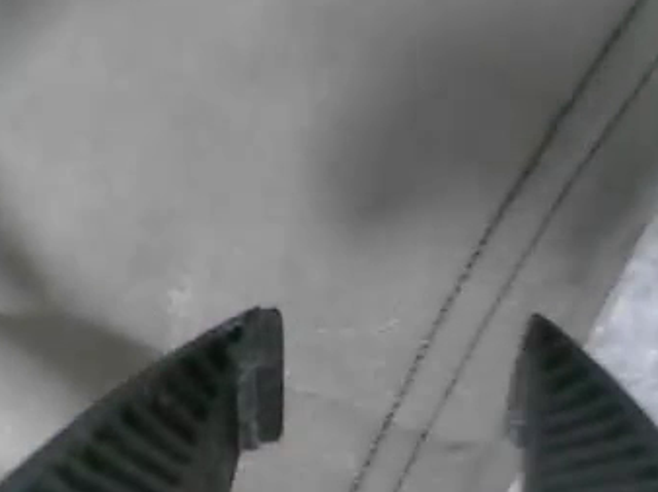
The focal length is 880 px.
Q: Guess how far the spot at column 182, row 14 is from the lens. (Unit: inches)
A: 5.6 in
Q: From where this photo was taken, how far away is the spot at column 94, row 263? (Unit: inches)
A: 6.1 in
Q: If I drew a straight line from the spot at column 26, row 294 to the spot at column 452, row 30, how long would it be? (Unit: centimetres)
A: 8.6 cm
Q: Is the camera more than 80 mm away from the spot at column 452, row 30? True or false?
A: true
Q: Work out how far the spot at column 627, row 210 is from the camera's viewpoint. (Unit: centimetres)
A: 14.9 cm
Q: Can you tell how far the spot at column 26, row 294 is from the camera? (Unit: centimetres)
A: 15.4 cm
